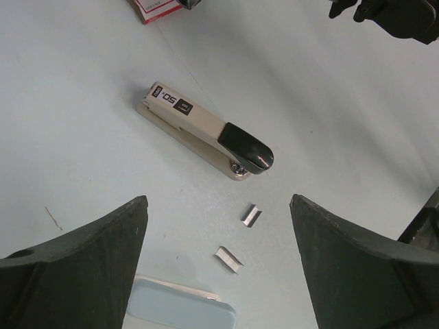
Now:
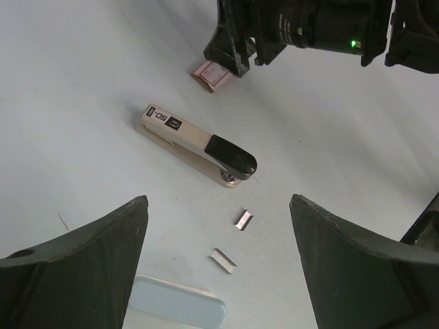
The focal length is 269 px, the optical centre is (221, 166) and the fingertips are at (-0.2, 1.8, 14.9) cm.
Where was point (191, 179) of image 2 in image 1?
[197, 170]
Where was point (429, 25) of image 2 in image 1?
out of view
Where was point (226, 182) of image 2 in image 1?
[235, 174]
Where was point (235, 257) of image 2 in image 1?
[241, 256]
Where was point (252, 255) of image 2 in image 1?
[259, 253]
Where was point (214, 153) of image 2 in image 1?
[227, 143]
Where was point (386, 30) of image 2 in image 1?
out of view
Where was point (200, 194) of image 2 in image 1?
[207, 186]
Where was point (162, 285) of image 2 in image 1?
[164, 289]
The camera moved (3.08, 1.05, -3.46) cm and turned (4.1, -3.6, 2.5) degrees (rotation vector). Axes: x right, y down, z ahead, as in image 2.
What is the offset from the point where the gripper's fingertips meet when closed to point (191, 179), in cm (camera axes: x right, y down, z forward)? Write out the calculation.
Same point in image 1: (197, 170)
Lens distortion: small
Corrected for the turn = (197, 170) rotated by (-4.1, 3.6, -2.5) degrees = (215, 190)
Shift in x = 215 - 191 = 24 px
Pixels from centre = 215 - 221 = -6 px
Depth = (focal length * move right - pixels from centre * move ahead) / shift = (269 * 3.08 - (-6) * (-3.46)) / 24 = (828.52 - 20.76) / 24 = 807.76 / 24 = 33.7 cm
Right of the camera: about -3.9 cm
Down from the camera: about 1.7 cm
Offset = (right, down, depth) - fingertips = (-3.9, 1.7, 33.7) - (-0.2, 1.8, 14.9) = (-3.7, -0.1, 18.8) cm
Would the fingertips close on that exact spot? no
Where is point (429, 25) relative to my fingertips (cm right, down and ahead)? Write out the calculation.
Same point in image 1: out of view, so can't triangulate
Depth: about 20.4 cm
Right of the camera: about 15.9 cm
Down from the camera: about -10.9 cm
Offset = (right, down, depth) - fingertips = (15.9, -10.9, 20.4) - (-0.2, 1.8, 14.9) = (16.1, -12.7, 5.5) cm
Would the fingertips close on that exact spot? no
